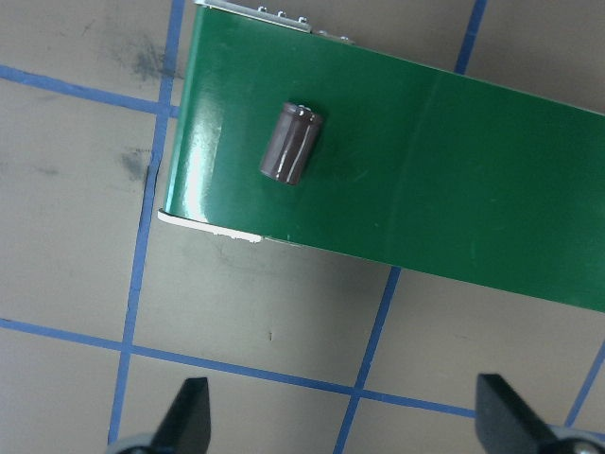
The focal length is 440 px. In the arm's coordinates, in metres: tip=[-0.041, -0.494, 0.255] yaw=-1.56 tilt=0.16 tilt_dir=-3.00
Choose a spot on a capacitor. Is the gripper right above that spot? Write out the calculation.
Capacitor: pixel (291, 142)
Where the gripper would land: (315, 241)
Offset right in the picture ~ -0.017 m
Offset up in the picture ~ 0.076 m
Picture right, in the arm's axes = (cos(yaw), sin(yaw)) = (cos(-1.56), sin(-1.56)) = (0.011, -1.000)
Picture up, in the arm's axes = (-sin(yaw), cos(yaw)) = (1.000, 0.011)
Move = offset right * picture right + offset up * picture up = -0.017 * (0.011, -1.000) + 0.076 * (1.000, 0.011) = (0.076, 0.018) m
New position = tip + move = (-0.041, -0.494) + (0.076, 0.018) = (0.035, -0.476) m
Distance to move = sqrt(0.076**2 + 0.018**2) = 0.078 m
Lined up (within 0.02 m)? 0.078 >= 0.02, so no
